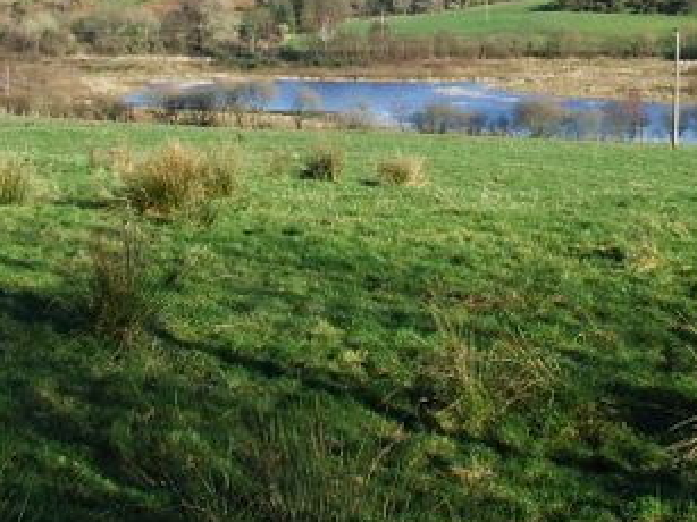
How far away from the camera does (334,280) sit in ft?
30.0

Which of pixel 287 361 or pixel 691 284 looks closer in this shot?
pixel 287 361

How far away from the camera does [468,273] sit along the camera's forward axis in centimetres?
951

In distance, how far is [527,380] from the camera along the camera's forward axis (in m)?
6.79

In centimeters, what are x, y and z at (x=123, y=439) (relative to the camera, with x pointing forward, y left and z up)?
(610, 110, -86)

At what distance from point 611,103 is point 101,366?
67.4 m

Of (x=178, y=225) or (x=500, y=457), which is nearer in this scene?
(x=500, y=457)

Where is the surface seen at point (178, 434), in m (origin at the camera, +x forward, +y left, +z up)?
(6.15, 0.84, -0.85)

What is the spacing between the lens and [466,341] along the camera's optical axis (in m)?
7.47

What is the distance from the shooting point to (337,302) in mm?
8476

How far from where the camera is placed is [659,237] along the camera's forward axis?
10.9m

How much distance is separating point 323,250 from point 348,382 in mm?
3315

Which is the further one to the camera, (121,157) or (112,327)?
(121,157)

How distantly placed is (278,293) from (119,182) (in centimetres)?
557

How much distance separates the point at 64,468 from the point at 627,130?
193ft

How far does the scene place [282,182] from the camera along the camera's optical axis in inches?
632

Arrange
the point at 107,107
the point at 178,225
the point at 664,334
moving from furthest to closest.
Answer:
1. the point at 107,107
2. the point at 178,225
3. the point at 664,334

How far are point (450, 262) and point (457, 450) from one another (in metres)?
3.87

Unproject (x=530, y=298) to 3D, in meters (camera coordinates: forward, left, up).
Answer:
(8.70, -1.28, -0.26)

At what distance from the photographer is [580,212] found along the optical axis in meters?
13.3

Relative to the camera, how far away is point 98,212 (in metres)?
11.9

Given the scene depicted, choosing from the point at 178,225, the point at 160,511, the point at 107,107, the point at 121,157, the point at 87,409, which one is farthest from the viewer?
the point at 107,107

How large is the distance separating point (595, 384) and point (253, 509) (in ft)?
8.71
